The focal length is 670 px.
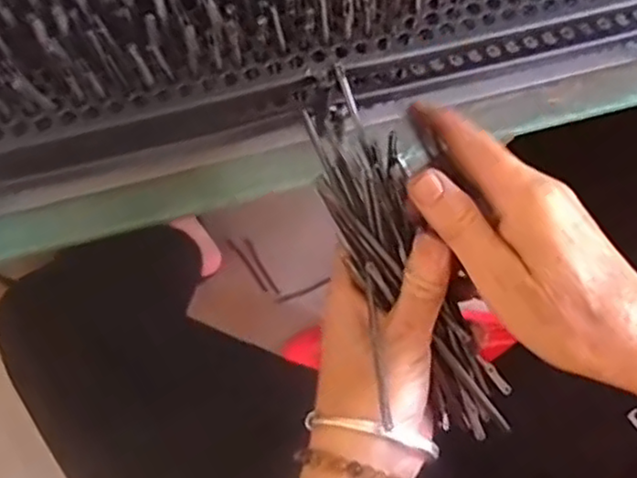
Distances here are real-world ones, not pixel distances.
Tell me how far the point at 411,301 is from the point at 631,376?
0.09 m

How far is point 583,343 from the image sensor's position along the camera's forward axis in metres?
0.27

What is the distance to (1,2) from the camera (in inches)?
12.43

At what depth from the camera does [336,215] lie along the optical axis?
12.66 inches

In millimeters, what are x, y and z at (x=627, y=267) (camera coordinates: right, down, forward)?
(129, 10, 280)

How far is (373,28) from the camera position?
1.141ft

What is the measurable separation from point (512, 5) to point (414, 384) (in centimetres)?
20.5

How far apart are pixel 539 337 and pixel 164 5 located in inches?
9.04

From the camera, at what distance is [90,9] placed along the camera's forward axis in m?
0.32

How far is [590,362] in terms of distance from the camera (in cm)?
26.9

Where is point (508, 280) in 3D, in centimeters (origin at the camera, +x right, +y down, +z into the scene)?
(7.8, 1.5, 27.5)

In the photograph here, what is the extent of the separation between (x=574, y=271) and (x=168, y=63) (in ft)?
0.71

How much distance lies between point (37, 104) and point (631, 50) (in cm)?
35.8

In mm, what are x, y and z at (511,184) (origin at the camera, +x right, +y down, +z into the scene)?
(82, -25, 279)

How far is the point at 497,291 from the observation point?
278 mm

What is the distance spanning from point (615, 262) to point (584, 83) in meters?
0.19

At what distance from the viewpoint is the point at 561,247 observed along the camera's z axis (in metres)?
0.27

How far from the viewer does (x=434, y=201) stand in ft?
0.95
